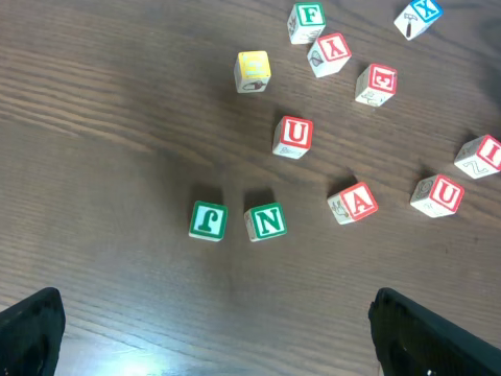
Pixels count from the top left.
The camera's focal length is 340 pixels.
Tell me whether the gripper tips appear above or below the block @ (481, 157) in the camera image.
Below

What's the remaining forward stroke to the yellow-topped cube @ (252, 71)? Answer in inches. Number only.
11.3

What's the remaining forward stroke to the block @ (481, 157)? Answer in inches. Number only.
9.9

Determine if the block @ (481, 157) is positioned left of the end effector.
Nope

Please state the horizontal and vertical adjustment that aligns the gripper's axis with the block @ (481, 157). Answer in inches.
right by 10.8 / down by 2.0

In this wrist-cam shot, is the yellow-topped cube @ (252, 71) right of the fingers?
Yep

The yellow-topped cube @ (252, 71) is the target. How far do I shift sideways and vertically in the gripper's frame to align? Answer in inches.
right by 1.5 / up by 1.1

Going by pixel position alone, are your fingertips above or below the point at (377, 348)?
Above

